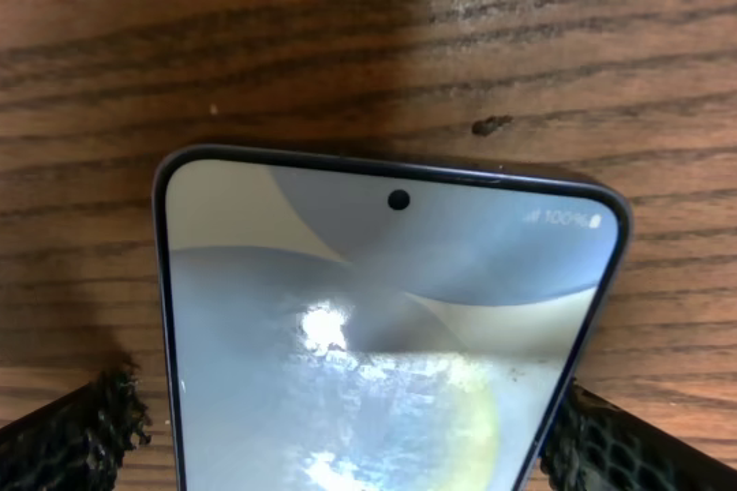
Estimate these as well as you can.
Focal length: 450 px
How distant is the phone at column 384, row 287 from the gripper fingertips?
33 mm

